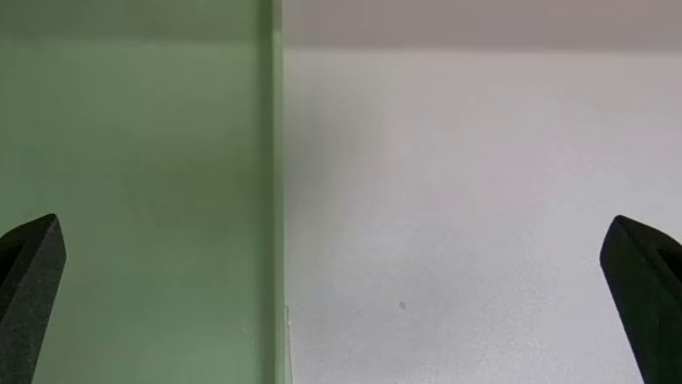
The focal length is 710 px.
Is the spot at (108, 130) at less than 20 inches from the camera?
Yes.
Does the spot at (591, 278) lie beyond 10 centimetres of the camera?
Yes.
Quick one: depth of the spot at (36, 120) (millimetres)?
226
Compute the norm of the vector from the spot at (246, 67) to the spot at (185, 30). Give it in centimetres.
2.3
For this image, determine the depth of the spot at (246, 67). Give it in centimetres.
23.9
